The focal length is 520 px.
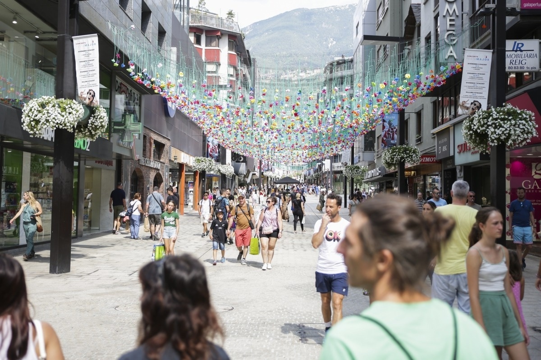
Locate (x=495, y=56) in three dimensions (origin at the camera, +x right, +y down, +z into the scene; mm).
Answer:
(4182, -2303, 9656)

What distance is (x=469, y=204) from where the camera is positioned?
35.4 ft

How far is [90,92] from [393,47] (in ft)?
51.1

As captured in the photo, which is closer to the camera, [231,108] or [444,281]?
[444,281]

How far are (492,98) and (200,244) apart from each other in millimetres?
11118

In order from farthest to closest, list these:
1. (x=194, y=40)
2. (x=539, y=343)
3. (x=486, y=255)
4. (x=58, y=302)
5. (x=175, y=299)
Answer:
(x=194, y=40) > (x=58, y=302) > (x=539, y=343) > (x=486, y=255) > (x=175, y=299)

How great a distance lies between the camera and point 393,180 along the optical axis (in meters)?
41.2

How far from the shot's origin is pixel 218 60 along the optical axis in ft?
190

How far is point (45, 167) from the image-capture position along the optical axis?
16406 millimetres

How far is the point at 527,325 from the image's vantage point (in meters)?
7.31

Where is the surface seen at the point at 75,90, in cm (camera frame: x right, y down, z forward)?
(-441, -202, 1171)

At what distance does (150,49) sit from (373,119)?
8831 mm

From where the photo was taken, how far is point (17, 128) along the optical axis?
12914mm

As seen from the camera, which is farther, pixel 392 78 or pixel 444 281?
pixel 392 78

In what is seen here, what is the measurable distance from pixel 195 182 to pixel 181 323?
41.9 meters

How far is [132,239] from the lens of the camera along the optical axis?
19406 mm

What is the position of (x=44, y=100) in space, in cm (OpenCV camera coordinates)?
(-481, -169, 1103)

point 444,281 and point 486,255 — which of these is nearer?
point 486,255

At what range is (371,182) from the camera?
60500 mm

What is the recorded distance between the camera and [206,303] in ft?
6.87

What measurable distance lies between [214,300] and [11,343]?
6.39m

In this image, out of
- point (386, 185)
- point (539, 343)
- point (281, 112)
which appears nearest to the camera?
point (539, 343)

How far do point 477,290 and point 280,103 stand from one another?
51.2 feet
